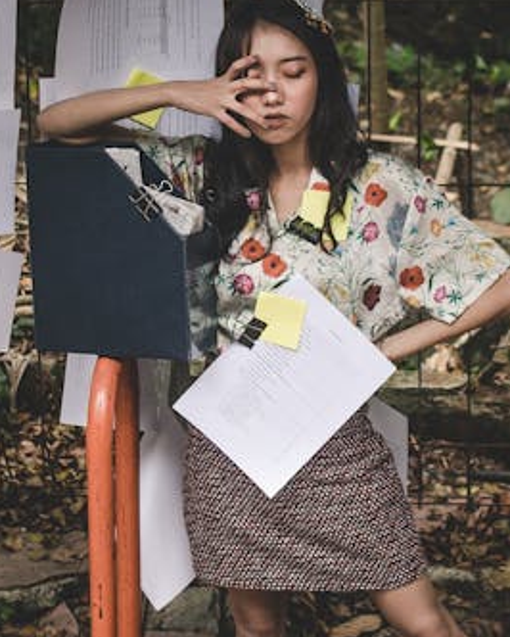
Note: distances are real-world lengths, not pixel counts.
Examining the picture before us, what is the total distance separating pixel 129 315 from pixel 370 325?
508 millimetres

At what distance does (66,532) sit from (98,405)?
190 centimetres

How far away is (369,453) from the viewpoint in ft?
11.3

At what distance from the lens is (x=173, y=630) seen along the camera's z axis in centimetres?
465

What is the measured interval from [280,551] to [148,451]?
0.45 meters

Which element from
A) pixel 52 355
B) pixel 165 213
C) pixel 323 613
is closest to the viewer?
pixel 165 213

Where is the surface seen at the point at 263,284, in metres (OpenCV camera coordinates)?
(0.02, -0.07, 3.38)

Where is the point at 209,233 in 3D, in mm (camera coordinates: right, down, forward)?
(-89, -169, 3351)

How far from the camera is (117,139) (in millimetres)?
3526

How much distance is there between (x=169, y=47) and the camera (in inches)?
145

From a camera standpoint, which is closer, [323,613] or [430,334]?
[430,334]

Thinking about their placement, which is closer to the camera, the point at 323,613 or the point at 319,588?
the point at 319,588

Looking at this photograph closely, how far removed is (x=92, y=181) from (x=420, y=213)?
663mm

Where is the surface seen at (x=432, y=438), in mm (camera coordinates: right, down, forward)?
(596, 402, 5676)

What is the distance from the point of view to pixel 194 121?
3.86 m

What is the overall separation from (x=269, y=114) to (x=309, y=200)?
19 cm

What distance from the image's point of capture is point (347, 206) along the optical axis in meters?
3.37

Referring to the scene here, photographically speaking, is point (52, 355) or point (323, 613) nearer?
point (323, 613)

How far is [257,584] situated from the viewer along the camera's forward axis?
3456mm

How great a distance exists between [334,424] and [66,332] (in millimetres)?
564

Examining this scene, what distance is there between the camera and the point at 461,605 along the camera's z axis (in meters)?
4.79

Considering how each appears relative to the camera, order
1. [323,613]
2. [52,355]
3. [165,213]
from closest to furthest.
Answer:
[165,213] → [323,613] → [52,355]

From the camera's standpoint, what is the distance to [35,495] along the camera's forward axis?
5291mm
